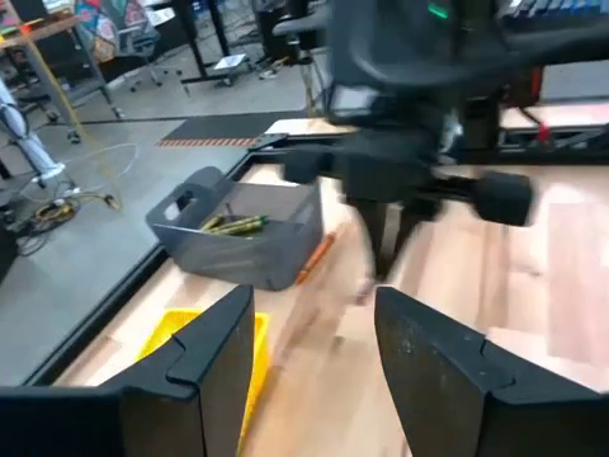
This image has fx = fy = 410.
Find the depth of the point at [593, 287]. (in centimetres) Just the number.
39

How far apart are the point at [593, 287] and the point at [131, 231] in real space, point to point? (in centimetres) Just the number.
234

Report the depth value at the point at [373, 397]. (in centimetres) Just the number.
34

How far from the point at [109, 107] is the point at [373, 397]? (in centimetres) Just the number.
498

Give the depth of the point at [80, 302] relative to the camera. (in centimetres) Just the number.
190

